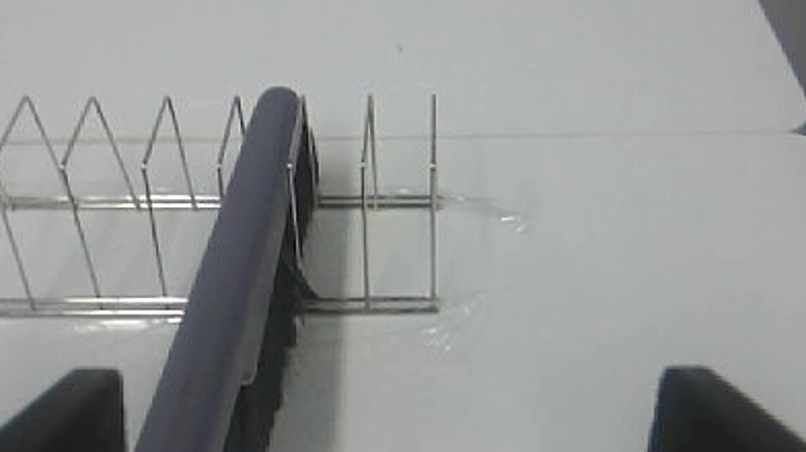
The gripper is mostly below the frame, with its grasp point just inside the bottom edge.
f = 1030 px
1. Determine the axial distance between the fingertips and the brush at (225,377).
Approximately 0.235 m.
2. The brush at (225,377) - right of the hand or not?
nope
